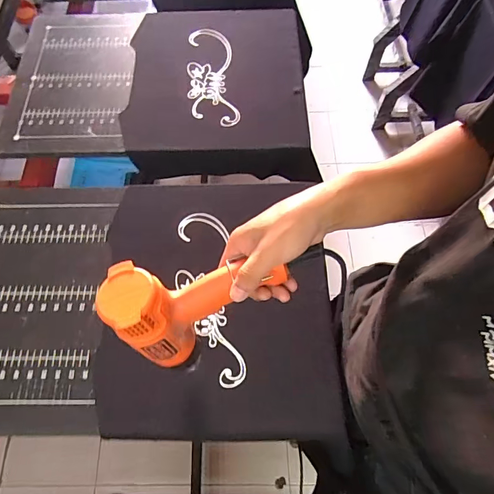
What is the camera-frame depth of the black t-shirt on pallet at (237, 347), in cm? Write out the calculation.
Edge pixels: (218, 186), (218, 441)
Physical size across the view ≈ 39.3 cm
Size in pixels = 441 - 186 = 255 px
Focal length ≈ 390 px
Distance from the camera = focal length * physical size / size in pixels = 390 * 39.3 / 255 = 60.1 cm
